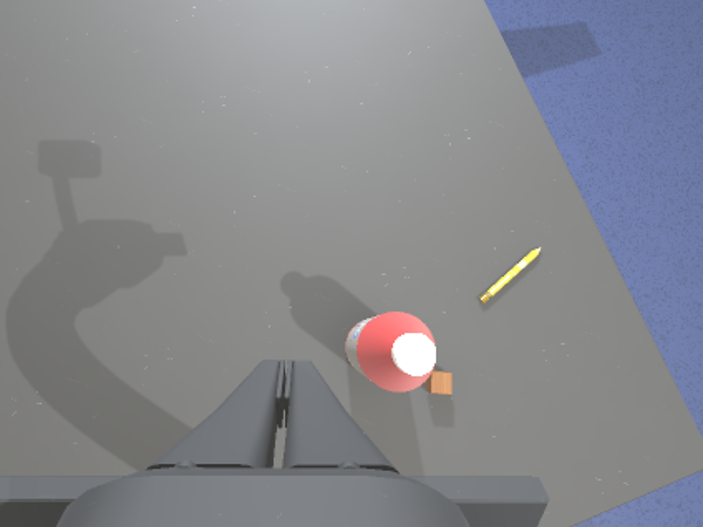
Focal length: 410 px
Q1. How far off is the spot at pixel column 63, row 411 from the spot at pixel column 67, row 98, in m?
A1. roughly 0.41 m

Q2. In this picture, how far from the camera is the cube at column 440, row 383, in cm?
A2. Approximately 49 cm.

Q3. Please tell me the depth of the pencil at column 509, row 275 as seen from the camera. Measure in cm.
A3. Looks like 54 cm.

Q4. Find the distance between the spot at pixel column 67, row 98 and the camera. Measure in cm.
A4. Around 53 cm.

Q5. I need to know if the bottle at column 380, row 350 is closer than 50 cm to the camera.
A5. yep

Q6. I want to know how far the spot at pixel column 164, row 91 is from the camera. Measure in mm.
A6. Maybe 545 mm.

